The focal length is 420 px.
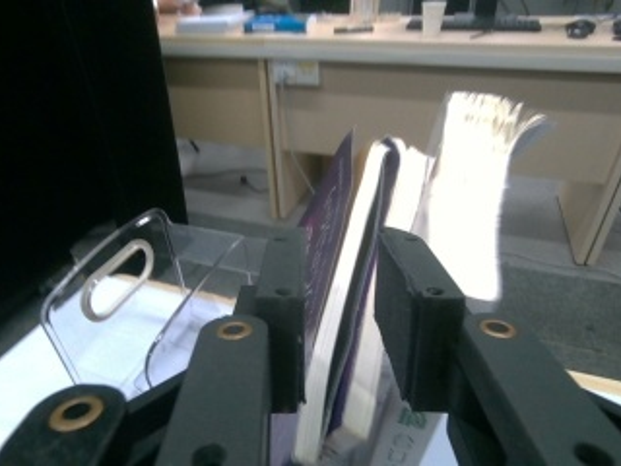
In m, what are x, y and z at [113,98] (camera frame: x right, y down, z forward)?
(-0.593, -0.407, 1.258)

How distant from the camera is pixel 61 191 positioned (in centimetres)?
134.5

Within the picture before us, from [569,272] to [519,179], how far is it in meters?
0.74

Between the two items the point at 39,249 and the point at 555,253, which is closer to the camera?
the point at 39,249

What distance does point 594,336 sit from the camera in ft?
4.16

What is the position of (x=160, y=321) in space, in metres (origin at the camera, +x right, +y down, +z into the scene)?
(-0.164, 0.096, 0.457)

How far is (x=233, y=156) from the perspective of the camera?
2441 mm

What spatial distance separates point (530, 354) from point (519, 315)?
1.45 meters

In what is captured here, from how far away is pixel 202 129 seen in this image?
5.723 ft

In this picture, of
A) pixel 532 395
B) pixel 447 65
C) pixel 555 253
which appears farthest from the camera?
pixel 555 253

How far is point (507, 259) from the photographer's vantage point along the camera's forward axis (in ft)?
5.22

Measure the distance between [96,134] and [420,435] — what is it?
1419 mm

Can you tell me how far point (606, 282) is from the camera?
1474mm

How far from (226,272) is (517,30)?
1.46 metres

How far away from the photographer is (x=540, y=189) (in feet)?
6.66

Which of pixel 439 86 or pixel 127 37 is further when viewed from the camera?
pixel 439 86

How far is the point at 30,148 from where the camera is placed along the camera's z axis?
1.21 metres
